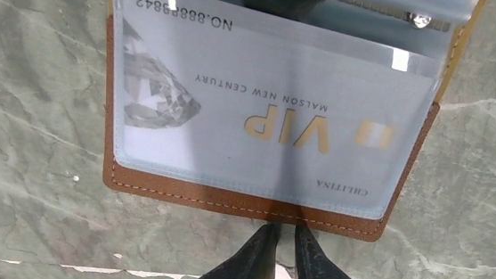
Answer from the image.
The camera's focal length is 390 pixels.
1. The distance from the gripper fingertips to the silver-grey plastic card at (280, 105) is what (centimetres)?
5.5 cm
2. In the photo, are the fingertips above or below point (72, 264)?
above
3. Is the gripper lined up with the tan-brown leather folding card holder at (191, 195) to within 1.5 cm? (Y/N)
N
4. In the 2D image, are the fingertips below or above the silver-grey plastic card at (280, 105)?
below
